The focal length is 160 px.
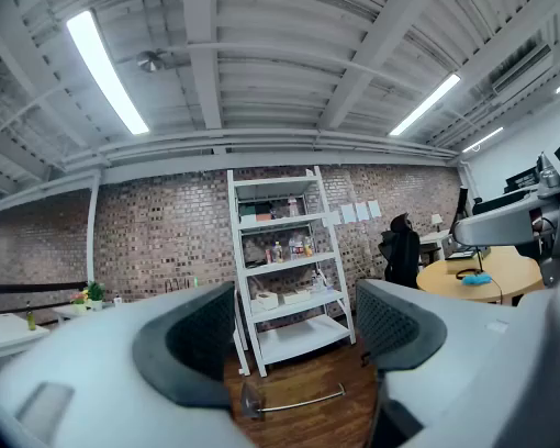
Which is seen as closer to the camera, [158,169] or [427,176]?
[158,169]

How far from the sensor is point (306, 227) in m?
2.256

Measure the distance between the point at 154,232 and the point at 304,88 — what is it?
8.548 ft

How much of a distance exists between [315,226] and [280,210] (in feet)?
1.797

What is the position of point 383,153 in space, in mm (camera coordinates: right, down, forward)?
(2126, -1429, 2803)

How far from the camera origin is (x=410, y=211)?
2672mm

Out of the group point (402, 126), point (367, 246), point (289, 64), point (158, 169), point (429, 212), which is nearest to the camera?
point (289, 64)

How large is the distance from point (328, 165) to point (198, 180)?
1999 millimetres

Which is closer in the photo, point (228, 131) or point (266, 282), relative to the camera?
point (228, 131)

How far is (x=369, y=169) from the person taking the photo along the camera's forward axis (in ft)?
8.736

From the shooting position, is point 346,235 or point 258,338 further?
point 346,235

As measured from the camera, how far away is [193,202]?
2053 millimetres

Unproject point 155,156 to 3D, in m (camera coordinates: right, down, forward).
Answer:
(-1.802, -0.897, 1.976)

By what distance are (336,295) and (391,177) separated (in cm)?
260.0

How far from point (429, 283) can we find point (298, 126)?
2585 mm

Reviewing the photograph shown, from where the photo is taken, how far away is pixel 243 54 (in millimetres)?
1121

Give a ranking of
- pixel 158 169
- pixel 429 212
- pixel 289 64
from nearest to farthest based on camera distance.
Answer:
pixel 289 64
pixel 158 169
pixel 429 212

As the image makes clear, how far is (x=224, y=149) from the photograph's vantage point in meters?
2.121

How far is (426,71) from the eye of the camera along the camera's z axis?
3.755 feet

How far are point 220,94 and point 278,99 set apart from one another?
73.4 cm

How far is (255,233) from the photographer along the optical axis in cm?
209.2

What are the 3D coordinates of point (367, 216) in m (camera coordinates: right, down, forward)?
(1.412, -0.092, 2.465)

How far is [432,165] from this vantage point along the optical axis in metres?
3.133
